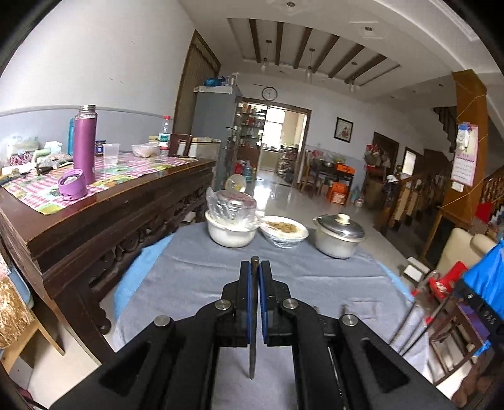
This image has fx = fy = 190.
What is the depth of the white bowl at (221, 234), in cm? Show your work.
Real size: about 15.1 cm
Edge pixels: (207, 225), (251, 241)
Size in the image = sqrt((251 - 207)^2 + (241 - 225)^2) = 47 px
Depth = focal length * real size / size in the image = 190 * 15.1 / 47 = 61.0 cm
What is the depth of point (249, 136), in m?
4.579
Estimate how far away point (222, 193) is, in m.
0.603
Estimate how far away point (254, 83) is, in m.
3.988
